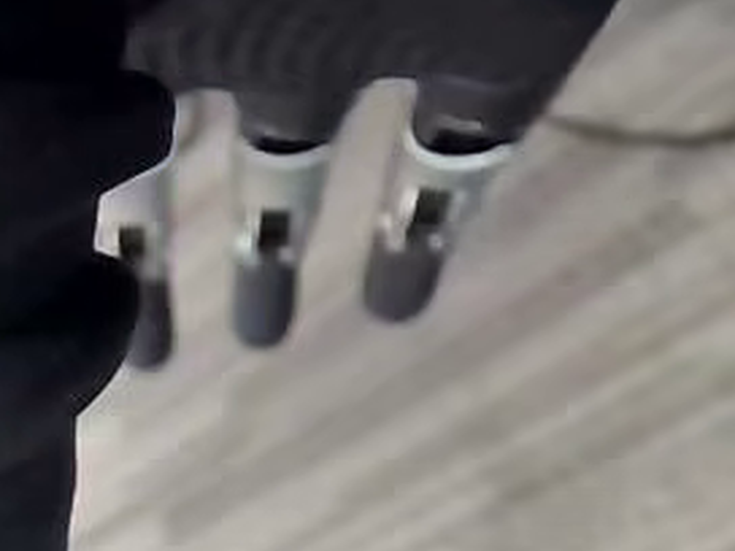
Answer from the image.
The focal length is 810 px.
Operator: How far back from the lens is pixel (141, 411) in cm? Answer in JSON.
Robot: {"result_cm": 66}
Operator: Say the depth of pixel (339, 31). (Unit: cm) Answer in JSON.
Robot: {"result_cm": 9}
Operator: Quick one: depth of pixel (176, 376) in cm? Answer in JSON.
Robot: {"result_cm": 66}
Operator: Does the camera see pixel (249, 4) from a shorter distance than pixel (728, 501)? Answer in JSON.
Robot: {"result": true}
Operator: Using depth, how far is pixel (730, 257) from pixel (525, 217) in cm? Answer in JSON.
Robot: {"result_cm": 13}
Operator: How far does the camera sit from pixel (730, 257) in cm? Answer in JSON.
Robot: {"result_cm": 58}
